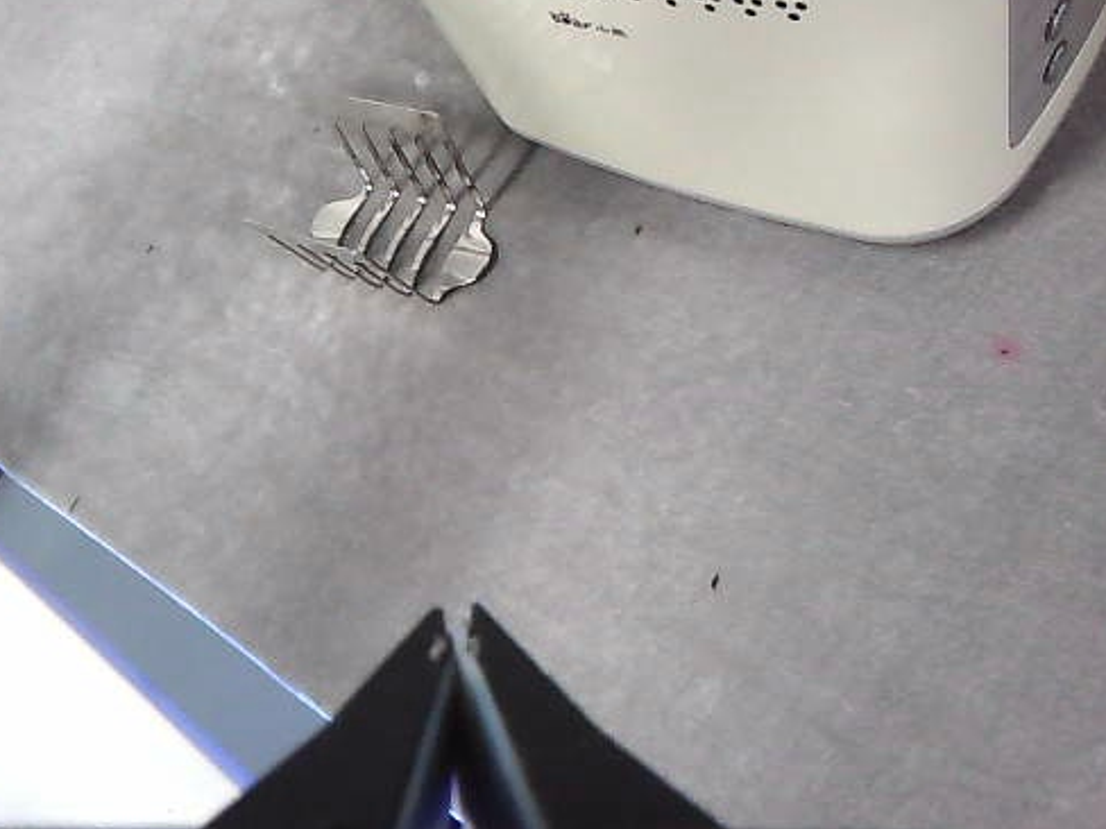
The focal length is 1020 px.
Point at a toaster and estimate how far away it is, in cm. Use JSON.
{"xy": [760, 55], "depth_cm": 31.9}
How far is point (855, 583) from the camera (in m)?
0.369
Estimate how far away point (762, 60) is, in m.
0.321
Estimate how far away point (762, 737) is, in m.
0.364
